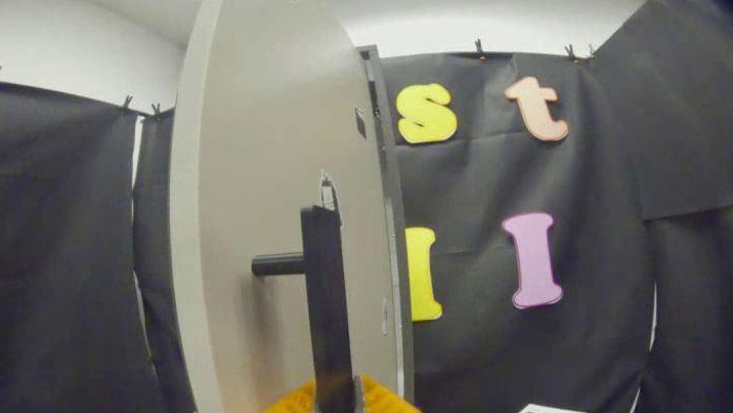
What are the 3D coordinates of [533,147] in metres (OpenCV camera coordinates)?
(0.487, -0.212, 0.859)

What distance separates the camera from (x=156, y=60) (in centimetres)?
154.7

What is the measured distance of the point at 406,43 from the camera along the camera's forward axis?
1.110 metres

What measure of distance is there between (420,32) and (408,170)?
69.5cm

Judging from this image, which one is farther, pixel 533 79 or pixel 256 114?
pixel 533 79

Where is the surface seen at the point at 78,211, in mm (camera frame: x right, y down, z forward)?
(-888, -28, 730)

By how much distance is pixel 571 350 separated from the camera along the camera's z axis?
27.37 inches

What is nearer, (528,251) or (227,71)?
(227,71)

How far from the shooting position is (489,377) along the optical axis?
73.7cm

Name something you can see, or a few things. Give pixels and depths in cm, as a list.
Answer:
- dark door handle [324,329]: 11.0 cm

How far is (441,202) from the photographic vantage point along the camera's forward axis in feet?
2.943

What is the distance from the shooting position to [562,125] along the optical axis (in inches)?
33.20

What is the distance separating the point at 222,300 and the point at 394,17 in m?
1.464

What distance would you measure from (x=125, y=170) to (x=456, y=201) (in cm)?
110.7

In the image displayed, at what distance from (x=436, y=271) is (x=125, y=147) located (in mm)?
1148

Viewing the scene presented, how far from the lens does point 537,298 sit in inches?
29.87

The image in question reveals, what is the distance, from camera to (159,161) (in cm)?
100.7

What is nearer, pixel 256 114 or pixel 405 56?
pixel 256 114
